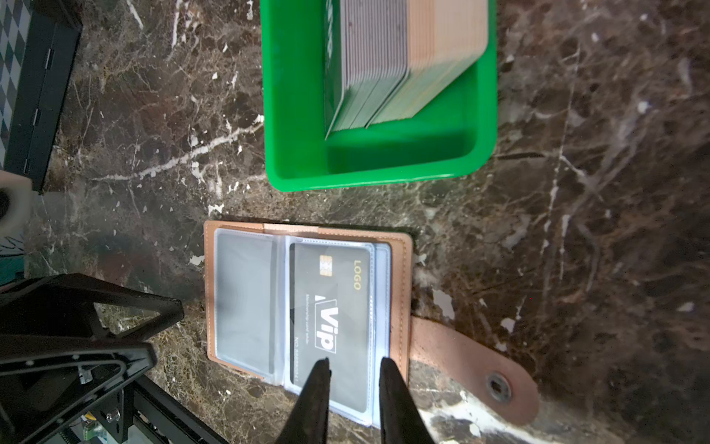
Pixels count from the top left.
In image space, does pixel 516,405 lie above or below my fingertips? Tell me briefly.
In the 2D image, pixel 516,405 is below the fingertips.
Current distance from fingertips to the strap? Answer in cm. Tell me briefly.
Straight-line range from the fingertips to the strap: 7.0 centimeters.
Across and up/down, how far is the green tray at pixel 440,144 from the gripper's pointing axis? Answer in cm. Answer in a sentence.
In the gripper's frame, pointing the fingers straight at the green tray at pixel 440,144 calls for a shift of 4.5 centimeters to the right and 6.8 centimeters up.
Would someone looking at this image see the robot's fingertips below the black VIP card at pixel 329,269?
Yes.
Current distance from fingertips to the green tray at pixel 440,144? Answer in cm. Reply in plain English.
Straight-line range from the fingertips to the green tray: 10.4 centimeters.
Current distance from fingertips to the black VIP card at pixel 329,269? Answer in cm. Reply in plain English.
Straight-line range from the fingertips to the black VIP card at pixel 329,269: 5.8 centimeters.
